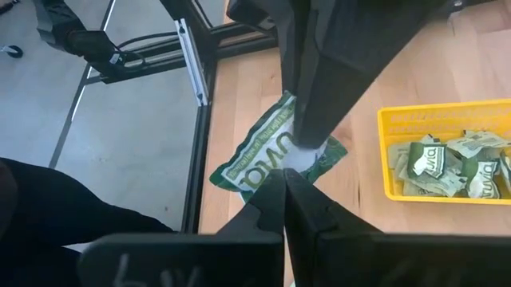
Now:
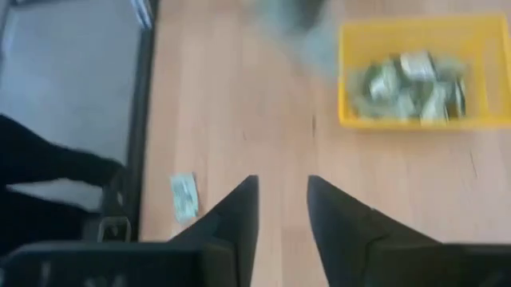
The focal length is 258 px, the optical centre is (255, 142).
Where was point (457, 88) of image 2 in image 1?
[502, 164]
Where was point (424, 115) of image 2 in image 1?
[472, 189]
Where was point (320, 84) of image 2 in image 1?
[363, 158]
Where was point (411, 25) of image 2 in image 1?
[447, 109]
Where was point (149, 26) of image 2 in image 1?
[206, 105]
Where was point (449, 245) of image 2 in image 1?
on the gripper
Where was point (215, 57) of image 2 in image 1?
hidden
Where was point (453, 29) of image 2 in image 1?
[488, 112]
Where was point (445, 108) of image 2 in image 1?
[493, 183]
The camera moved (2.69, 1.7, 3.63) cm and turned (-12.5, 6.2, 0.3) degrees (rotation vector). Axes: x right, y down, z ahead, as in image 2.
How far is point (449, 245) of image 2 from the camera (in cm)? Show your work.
Same point in image 1: it moves with the camera, so can't triangulate
Depth: about 3.4 cm
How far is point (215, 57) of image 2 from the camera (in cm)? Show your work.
Same point in image 1: hidden, so can't triangulate
Depth: about 37.0 cm
